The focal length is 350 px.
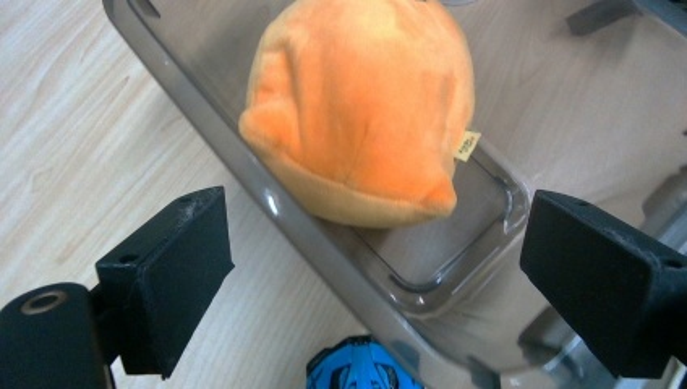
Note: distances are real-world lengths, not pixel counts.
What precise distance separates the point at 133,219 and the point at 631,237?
27.6 centimetres

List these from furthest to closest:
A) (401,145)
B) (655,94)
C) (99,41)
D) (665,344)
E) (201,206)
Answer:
(99,41) → (655,94) → (401,145) → (201,206) → (665,344)

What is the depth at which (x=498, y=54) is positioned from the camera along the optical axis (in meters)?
0.280

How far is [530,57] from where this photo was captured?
278 millimetres

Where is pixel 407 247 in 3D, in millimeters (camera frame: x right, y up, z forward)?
(43, -35, 236)

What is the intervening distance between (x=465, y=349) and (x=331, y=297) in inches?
3.49

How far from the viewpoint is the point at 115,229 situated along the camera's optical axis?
24.9 centimetres

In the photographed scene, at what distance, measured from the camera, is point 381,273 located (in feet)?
0.761

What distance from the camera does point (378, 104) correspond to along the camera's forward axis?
0.155 m

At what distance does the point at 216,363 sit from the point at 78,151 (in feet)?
0.639

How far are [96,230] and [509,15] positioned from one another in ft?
1.193

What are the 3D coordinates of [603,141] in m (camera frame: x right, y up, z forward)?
(0.189, 0.039, 0.253)

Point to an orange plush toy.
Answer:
(362, 111)

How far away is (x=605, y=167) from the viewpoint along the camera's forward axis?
0.247m

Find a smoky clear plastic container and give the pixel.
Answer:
[243, 174]

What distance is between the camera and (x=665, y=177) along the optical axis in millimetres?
242

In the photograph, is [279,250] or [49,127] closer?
[279,250]

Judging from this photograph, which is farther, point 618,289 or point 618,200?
point 618,200

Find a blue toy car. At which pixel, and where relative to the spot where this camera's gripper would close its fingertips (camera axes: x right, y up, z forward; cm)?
[362, 370], offset (0.1, -9.0, 8.1)

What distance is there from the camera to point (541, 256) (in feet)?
0.302
